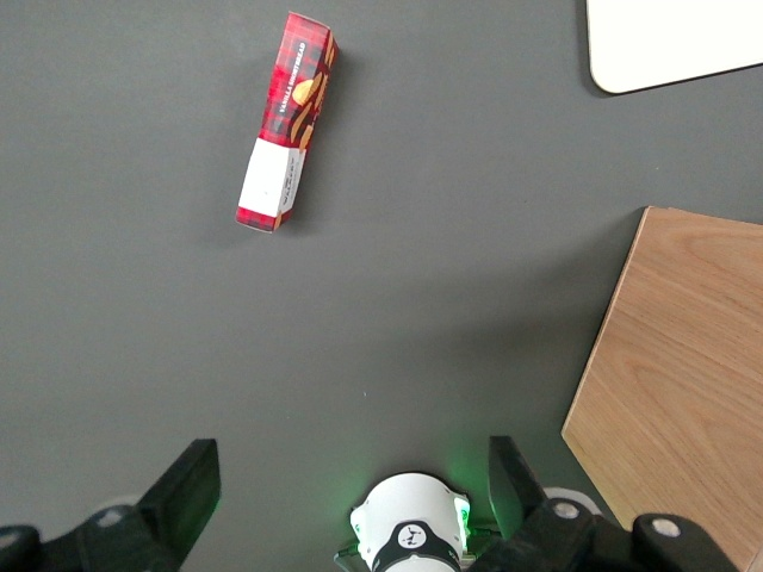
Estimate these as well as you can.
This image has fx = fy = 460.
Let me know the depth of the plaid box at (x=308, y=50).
About 44.2 cm.
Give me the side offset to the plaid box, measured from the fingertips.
Around 6.0 cm to the left.
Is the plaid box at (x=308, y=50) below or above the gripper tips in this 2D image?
The plaid box at (x=308, y=50) appears above the gripper tips in the 2D image.
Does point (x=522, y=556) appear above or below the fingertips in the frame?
In the frame, point (x=522, y=556) is below the fingertips.
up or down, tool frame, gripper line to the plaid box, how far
Should be 23.5 cm up.
